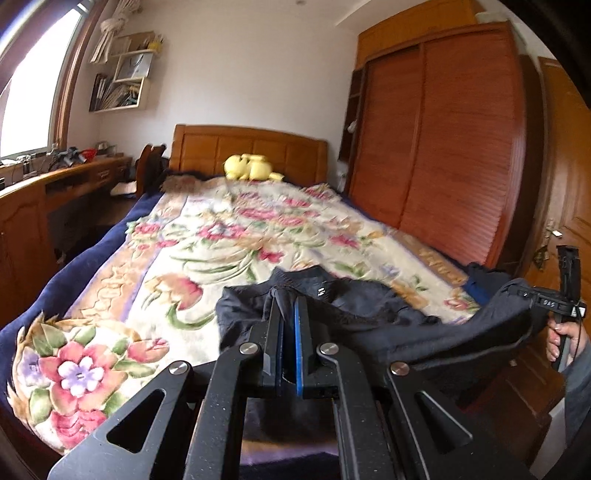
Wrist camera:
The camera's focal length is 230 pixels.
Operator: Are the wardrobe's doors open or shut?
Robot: Shut
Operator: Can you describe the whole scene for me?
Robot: This is a bedroom with a wooden bed covered by a floral bedspread, and a yellow plush toy lies near the headboard. A wooden desk and wall shelves are on the left, and a large reddish-brown wardrobe is on the right. In front, black gripper arms reach toward a dark piece of clothing or cloth, and a hand holding a black device is at the right edge.
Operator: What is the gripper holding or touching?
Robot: A dark piece of cloth or clothing
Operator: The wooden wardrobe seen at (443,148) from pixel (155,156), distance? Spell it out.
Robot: Six feet
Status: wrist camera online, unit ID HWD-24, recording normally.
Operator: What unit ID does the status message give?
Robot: HWD-24
